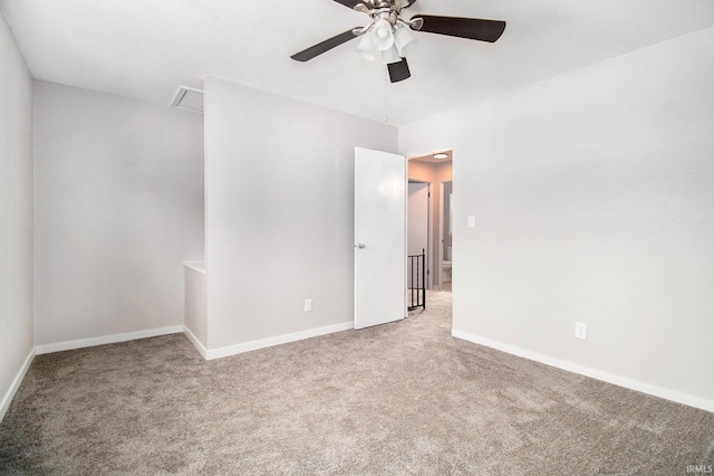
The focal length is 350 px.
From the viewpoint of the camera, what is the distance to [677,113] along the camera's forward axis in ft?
7.58

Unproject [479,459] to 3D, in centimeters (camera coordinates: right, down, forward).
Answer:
(60, 108, 171)

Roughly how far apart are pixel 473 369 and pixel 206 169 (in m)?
2.78

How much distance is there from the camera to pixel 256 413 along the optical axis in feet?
7.02

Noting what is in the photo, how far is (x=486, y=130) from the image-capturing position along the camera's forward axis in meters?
3.42

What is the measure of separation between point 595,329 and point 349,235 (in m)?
2.42

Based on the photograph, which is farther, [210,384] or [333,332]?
[333,332]

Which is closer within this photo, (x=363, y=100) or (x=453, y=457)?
(x=453, y=457)

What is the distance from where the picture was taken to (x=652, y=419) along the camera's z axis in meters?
2.08

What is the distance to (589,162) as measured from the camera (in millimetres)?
2707

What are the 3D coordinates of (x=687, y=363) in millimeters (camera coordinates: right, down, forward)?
(2161, 820, 2281)

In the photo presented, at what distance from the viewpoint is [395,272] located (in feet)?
13.8

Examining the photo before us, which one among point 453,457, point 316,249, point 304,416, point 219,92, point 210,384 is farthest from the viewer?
point 316,249

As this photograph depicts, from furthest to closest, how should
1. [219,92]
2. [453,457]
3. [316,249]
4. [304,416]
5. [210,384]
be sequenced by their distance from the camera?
[316,249] > [219,92] > [210,384] > [304,416] > [453,457]

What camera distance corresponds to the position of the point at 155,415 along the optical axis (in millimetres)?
2117

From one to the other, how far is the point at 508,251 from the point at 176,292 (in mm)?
3459

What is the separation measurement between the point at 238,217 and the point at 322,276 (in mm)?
1101

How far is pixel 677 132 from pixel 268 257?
3276 millimetres

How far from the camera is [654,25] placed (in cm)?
216

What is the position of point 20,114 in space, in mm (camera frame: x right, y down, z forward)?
(-2485, -911, 2580)

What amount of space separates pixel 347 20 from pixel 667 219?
2480 millimetres

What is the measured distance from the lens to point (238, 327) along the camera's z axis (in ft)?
10.4

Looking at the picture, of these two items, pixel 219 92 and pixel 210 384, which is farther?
pixel 219 92
